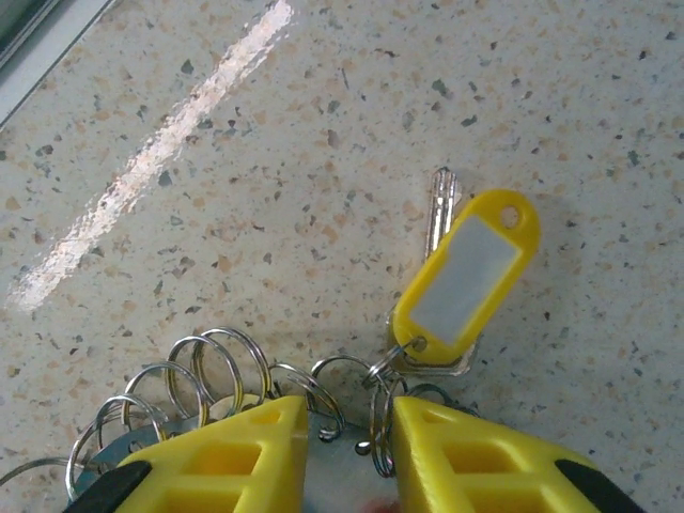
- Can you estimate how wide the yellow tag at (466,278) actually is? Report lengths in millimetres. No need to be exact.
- around 21 mm
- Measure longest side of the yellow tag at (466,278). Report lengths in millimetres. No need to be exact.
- around 50 mm
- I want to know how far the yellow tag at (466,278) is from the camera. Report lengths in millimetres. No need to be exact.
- around 107 mm
